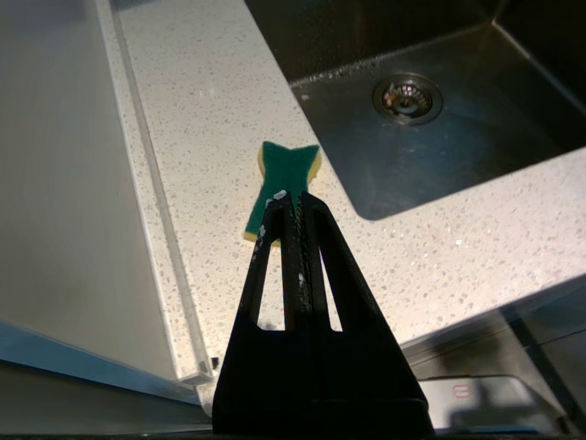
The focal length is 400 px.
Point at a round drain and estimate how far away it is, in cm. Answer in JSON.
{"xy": [405, 96], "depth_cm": 69.8}
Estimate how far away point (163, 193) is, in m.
0.364
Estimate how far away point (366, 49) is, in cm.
71.8
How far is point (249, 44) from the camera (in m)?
0.460
